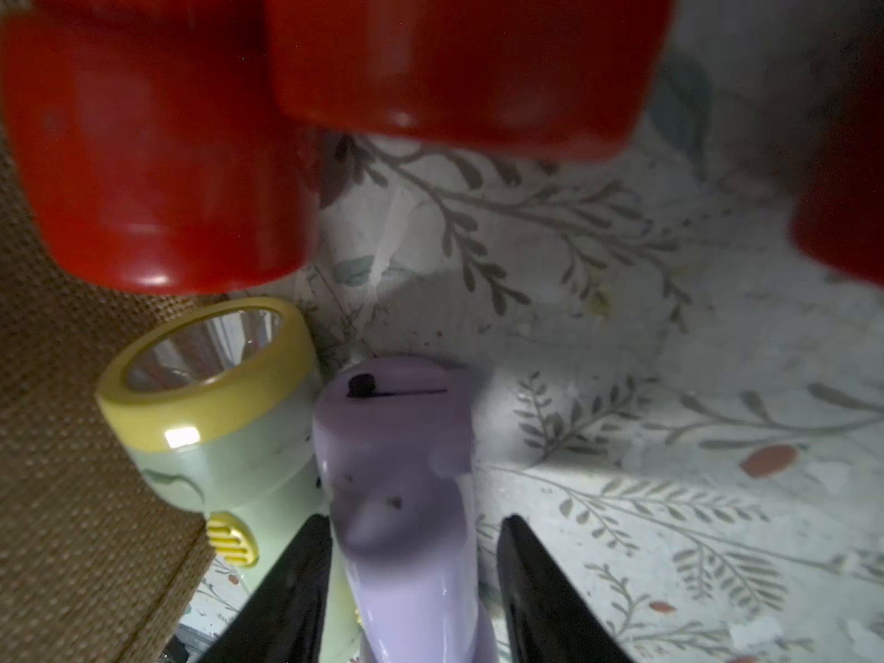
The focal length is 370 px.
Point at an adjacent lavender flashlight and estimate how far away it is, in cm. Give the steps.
Location: (393, 422)
Endpoints: (332, 521), (473, 506)
Size in the image = √((473 - 332)² + (521 - 506)²) = 142 px
Physical size ≈ 3.1 cm
Distance from the camera = focal length × physical size / size in the image = 370 × 3.1 / 142 = 8.1 cm
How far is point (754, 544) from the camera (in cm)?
9.3
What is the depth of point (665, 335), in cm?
7.8
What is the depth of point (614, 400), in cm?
8.8
